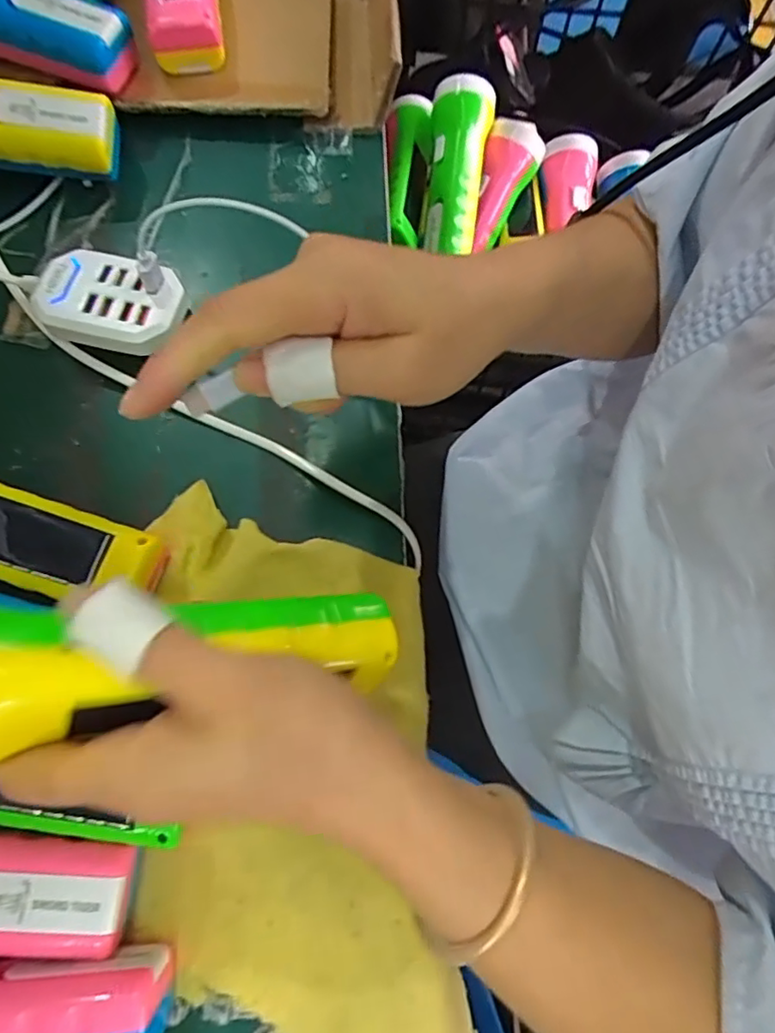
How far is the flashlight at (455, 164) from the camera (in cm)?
52.3
